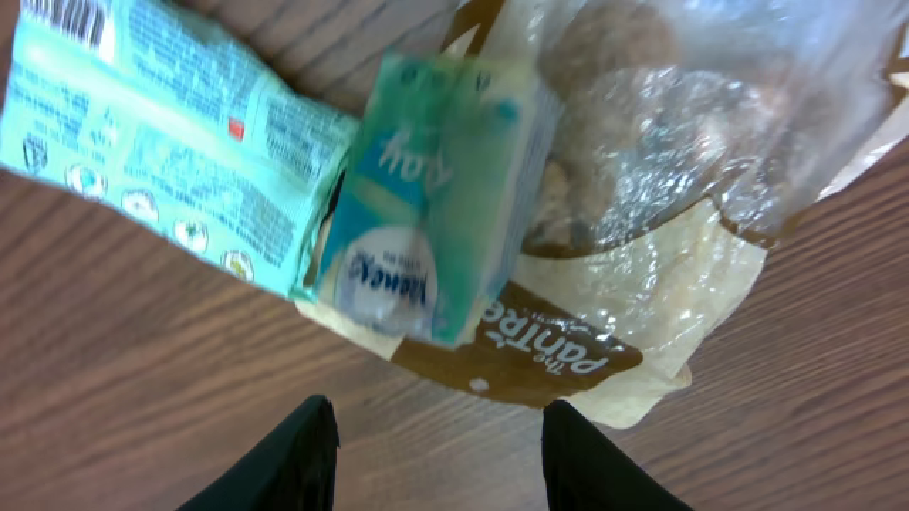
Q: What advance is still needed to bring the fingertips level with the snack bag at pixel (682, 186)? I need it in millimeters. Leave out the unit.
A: 59
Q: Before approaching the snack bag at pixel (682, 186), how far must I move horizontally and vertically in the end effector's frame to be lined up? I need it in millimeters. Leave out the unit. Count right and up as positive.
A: 68, 33
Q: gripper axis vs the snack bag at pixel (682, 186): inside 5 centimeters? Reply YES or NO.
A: NO
